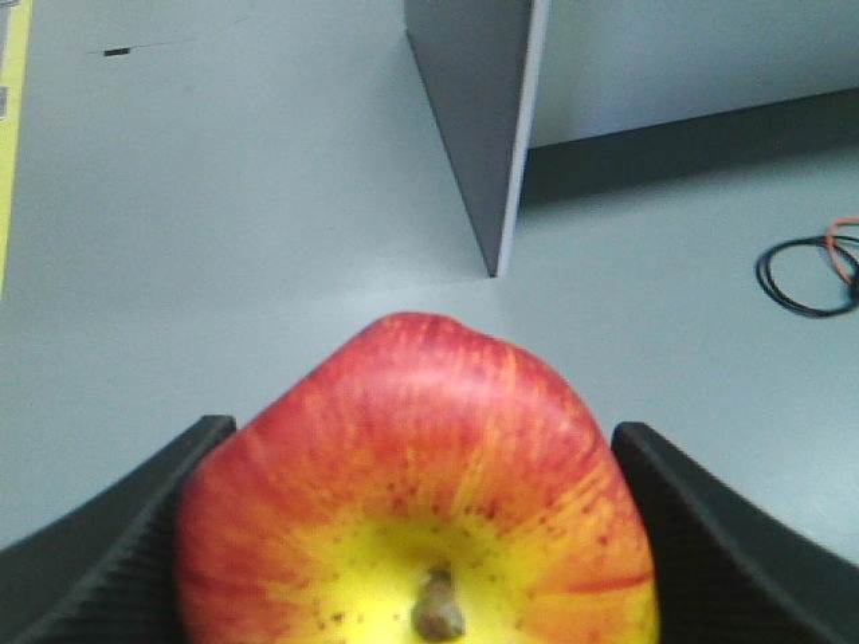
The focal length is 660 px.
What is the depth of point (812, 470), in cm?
110.6
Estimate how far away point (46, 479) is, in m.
1.117
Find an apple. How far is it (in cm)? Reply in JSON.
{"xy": [431, 493], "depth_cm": 8.8}
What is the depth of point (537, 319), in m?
1.250
